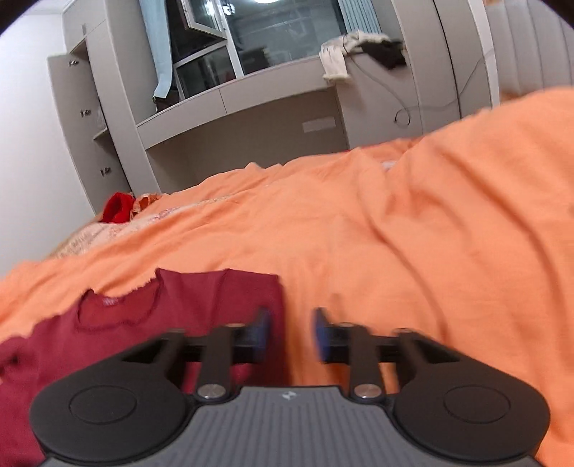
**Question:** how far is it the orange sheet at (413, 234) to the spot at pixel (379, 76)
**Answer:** 145.8 centimeters.

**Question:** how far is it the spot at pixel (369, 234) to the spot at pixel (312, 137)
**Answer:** 192.5 centimeters.

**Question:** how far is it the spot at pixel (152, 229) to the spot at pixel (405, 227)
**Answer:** 45.9 centimeters.

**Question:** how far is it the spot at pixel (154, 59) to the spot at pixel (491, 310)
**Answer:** 251.0 centimeters.

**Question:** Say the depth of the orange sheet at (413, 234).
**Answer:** 19.4 centimeters.

